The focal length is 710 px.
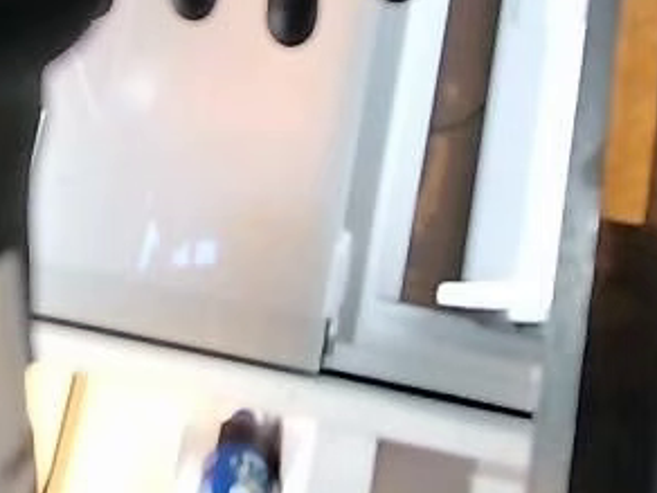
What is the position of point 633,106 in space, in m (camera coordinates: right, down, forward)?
(0.076, -0.036, 0.196)

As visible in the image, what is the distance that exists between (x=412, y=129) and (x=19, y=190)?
1.819 feet

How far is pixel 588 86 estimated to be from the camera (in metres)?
0.204

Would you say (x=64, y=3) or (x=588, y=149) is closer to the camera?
(x=64, y=3)

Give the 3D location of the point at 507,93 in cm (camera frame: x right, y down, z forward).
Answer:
(13.8, -12.2, 58.3)

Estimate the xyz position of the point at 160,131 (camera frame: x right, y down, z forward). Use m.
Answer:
(-0.127, -0.089, 0.524)

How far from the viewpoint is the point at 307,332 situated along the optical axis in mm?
529

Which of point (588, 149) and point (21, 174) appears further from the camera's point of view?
point (588, 149)

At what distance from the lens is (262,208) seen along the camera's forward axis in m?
0.533

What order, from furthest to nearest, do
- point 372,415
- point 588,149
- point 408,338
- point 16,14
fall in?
point 408,338, point 372,415, point 588,149, point 16,14

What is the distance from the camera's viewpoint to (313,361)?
526mm

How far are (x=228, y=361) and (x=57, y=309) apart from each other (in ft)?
0.432

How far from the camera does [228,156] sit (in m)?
0.531

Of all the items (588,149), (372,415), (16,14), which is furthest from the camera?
(372,415)

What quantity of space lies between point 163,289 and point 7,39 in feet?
1.536

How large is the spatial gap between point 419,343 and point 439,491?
0.125 meters

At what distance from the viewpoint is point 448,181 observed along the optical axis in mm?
627

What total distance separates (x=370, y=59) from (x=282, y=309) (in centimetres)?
21.0

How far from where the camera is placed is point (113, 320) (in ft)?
1.658

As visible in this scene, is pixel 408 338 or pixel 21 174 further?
pixel 408 338

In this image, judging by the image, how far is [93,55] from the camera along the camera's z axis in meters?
0.520

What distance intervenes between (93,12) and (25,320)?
39 millimetres

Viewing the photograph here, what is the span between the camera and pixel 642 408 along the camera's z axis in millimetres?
192
